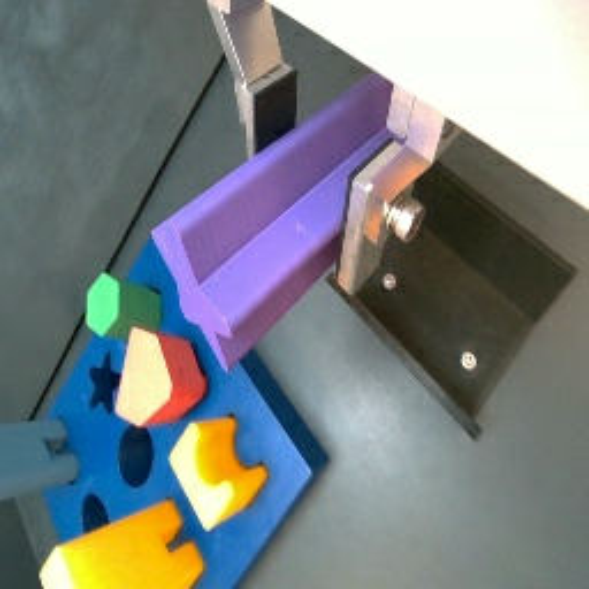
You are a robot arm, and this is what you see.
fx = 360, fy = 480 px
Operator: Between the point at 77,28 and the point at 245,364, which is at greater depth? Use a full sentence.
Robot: From the camera's viewpoint, the farther of the point at 77,28 and the point at 245,364 is the point at 77,28.
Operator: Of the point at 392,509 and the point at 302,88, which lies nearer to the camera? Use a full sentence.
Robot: Checking the point at 392,509 against the point at 302,88, the one with less depth is the point at 392,509.
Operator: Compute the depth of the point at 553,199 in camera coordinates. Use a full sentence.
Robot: The point at 553,199 lies at roughly 27.2 cm from the camera.
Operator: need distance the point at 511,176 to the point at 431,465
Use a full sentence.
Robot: The direct distance between the point at 511,176 and the point at 431,465 works out to 18.4 cm.
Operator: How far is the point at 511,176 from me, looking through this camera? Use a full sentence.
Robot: The point at 511,176 lies at roughly 28.5 cm from the camera.
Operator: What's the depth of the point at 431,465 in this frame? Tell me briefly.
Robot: The depth of the point at 431,465 is 28.1 cm.
